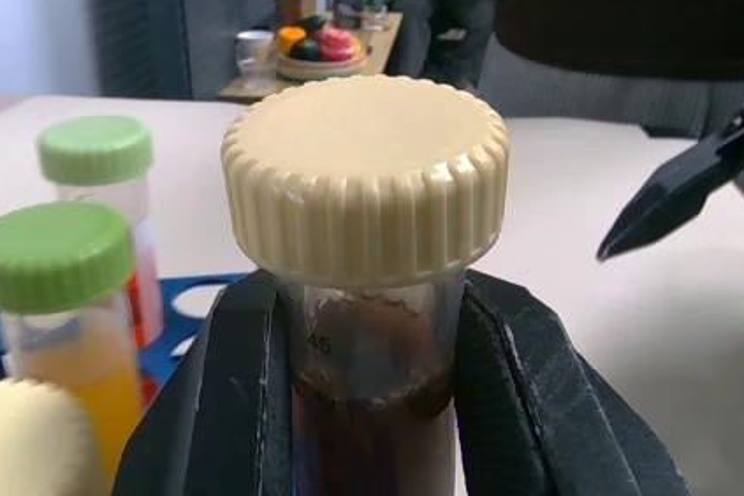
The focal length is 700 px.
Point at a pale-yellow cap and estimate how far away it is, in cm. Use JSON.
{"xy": [366, 176], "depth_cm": 6.8}
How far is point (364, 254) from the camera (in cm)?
6.8
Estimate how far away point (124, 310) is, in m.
0.16
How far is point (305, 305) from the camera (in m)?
0.08
